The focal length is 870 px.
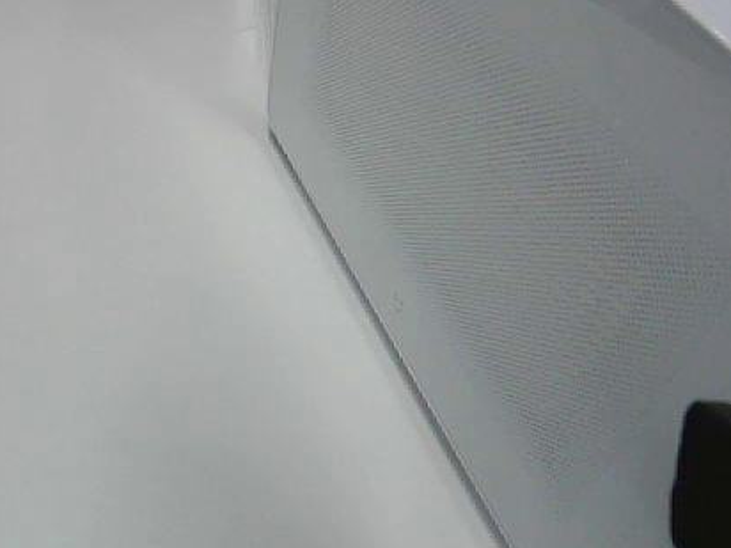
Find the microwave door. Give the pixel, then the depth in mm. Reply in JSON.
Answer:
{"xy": [545, 284], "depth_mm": 312}

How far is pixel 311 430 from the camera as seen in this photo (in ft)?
1.376

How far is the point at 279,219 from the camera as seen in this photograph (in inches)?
20.00

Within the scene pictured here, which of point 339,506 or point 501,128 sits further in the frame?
point 339,506

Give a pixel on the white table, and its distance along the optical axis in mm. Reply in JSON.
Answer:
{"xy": [32, 211], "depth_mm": 485}

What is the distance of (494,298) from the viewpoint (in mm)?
346

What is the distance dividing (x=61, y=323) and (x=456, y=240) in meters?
0.210

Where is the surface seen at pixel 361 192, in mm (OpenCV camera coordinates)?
(-2, -41, 442)

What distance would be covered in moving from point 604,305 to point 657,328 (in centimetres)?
2.3

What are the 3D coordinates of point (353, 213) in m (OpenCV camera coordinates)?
(-0.006, -0.032, 0.462)

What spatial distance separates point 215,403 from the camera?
0.421 meters

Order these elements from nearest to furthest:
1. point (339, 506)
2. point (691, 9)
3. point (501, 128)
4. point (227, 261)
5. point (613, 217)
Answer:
1. point (691, 9)
2. point (613, 217)
3. point (501, 128)
4. point (339, 506)
5. point (227, 261)

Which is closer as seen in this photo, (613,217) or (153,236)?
(613,217)

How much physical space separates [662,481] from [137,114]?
1.301 feet

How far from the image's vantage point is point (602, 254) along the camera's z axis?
0.279 meters

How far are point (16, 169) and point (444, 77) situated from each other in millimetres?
288

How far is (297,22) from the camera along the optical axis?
467 millimetres

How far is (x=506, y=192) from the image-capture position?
31.9 centimetres

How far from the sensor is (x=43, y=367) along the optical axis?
1.380 ft
